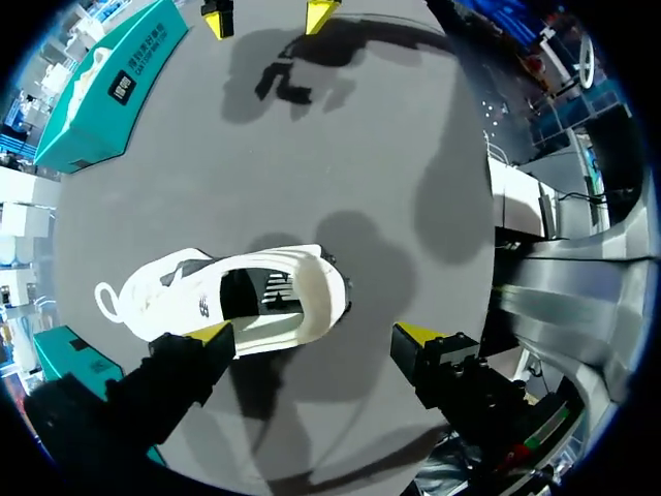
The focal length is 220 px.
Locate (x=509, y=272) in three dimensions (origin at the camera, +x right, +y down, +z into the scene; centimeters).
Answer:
(55.8, 7.5, 47.4)

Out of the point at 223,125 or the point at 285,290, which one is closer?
the point at 285,290

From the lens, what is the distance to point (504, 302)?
0.446m

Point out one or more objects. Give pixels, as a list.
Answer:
- sneaker (232, 300)

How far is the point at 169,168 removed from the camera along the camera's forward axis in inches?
9.44

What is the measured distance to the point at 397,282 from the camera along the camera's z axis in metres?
0.247

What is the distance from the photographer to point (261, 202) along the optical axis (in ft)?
0.801

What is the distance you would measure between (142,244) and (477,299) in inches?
19.29

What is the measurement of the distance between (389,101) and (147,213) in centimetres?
38.3

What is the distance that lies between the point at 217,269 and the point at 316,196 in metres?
0.140

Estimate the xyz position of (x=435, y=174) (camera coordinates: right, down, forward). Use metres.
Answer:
(0.148, -0.097, 0.251)

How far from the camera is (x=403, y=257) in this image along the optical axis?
0.248 meters

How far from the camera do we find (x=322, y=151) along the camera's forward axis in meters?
0.247

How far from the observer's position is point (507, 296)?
0.438m

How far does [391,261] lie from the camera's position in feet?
0.812

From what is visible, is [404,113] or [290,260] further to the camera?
[404,113]

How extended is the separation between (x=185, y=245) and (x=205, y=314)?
5.46 inches
